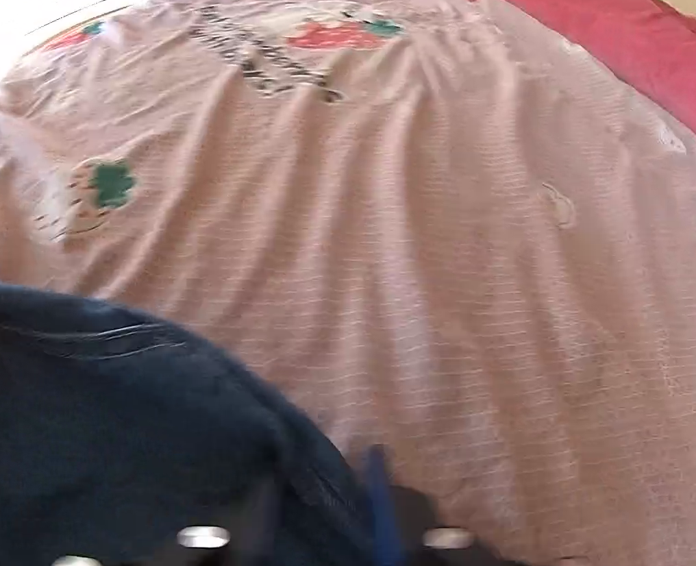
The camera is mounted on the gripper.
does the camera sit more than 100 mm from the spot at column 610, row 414 yes
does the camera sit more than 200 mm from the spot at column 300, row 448 no
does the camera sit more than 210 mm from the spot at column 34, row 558 no
